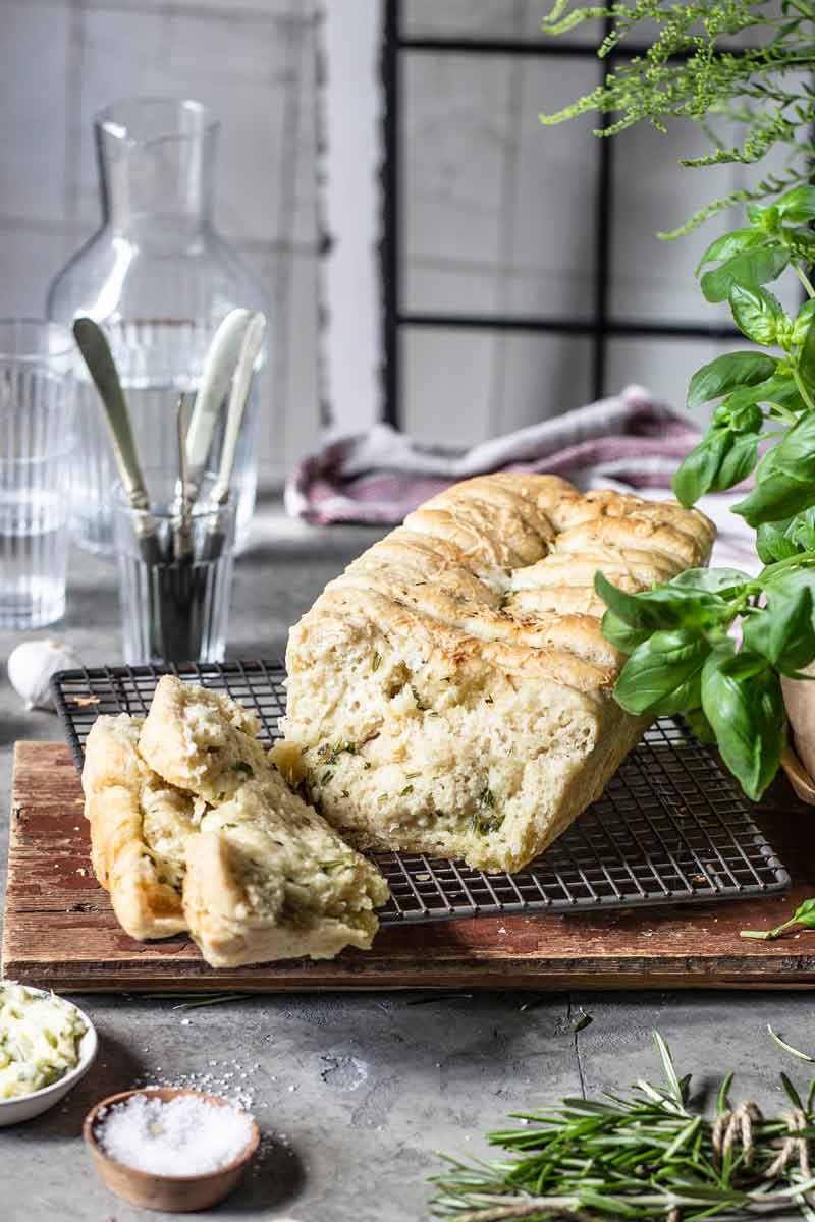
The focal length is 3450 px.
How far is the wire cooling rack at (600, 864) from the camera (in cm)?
127.5
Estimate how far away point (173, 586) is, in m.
1.457
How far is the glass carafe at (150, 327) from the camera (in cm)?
159.7
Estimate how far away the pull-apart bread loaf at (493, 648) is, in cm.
125.6
